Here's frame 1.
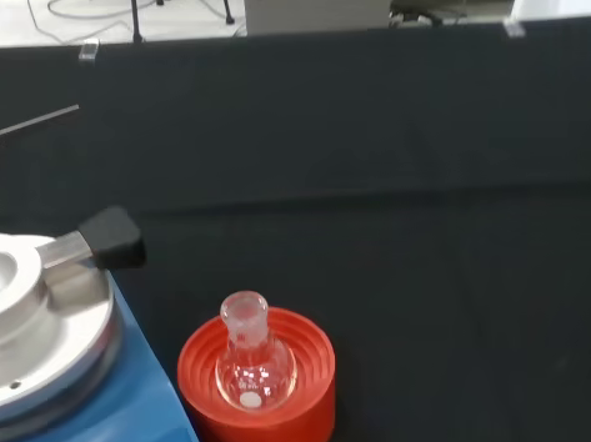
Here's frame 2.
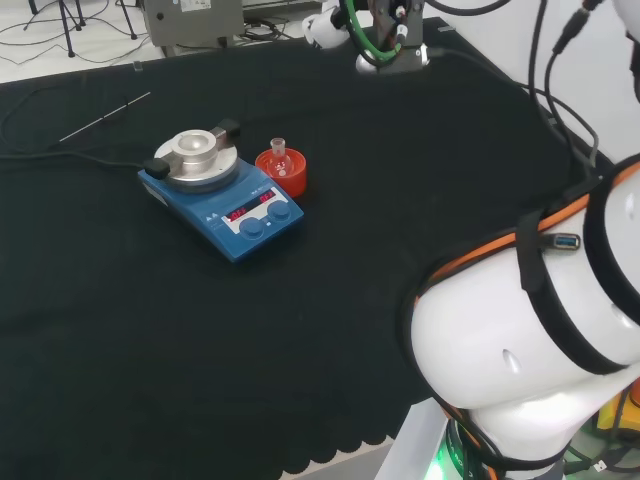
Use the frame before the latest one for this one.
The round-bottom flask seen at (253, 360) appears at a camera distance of 43.5 centimetres.
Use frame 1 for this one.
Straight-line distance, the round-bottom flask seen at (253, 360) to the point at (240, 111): 39.4 centimetres.
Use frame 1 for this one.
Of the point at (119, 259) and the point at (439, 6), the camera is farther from the point at (439, 6).
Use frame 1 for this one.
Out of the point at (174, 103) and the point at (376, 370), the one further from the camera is the point at (174, 103).
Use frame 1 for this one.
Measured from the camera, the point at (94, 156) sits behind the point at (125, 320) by 25.0 centimetres.
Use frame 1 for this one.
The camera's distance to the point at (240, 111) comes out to 77.7 centimetres.
